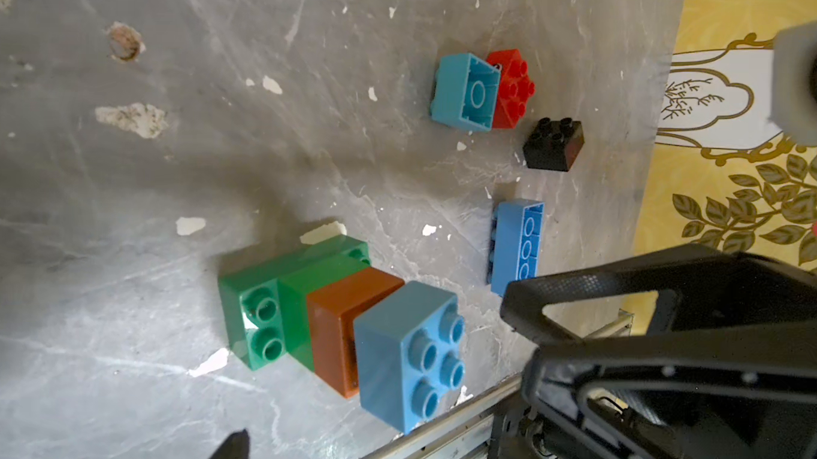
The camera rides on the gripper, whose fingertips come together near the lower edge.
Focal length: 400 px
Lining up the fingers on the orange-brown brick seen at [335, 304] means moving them 1.1 centimeters to the left and 0.6 centimeters up.
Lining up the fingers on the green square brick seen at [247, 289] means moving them 4.4 centimeters to the left and 0.4 centimeters up.
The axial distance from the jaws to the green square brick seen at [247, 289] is 5.9 centimeters.
